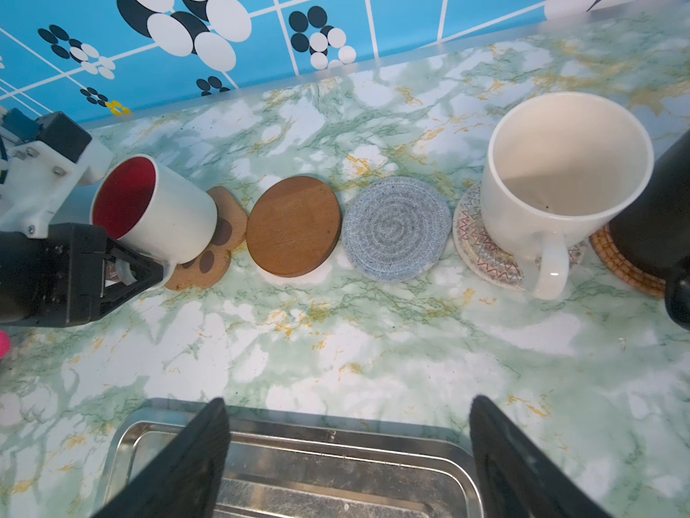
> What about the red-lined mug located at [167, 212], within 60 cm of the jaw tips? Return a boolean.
True
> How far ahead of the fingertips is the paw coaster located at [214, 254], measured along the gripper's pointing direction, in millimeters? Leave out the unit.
244
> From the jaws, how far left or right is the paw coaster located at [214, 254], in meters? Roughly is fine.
left by 0.15
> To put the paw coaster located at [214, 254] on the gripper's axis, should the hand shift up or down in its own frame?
down
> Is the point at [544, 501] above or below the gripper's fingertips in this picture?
Below
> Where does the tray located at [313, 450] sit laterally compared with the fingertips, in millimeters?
left by 24
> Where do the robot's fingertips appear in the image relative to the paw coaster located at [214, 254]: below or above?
Below
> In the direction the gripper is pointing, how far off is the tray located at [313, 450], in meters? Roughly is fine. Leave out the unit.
0.09
